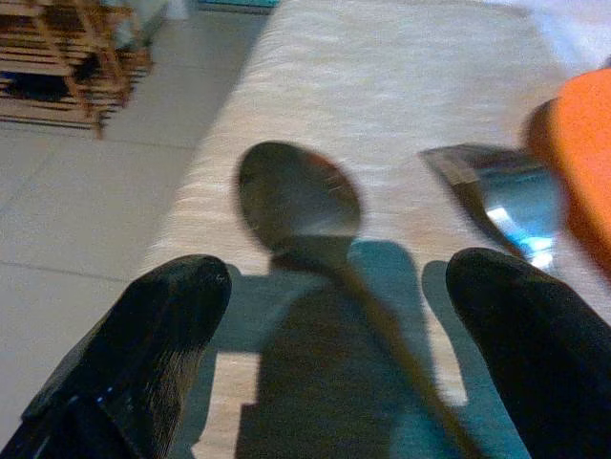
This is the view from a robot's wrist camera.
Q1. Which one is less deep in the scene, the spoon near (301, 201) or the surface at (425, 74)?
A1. The spoon near (301, 201).

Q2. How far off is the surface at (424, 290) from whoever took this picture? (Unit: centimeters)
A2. 13.3 centimeters.

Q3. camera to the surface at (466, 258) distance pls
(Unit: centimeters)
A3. 9.8 centimeters.

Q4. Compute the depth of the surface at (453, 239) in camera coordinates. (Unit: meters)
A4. 0.146 meters.

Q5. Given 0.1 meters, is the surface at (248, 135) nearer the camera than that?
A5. No.

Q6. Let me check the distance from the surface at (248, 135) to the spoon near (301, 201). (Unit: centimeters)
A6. 5.2 centimeters.

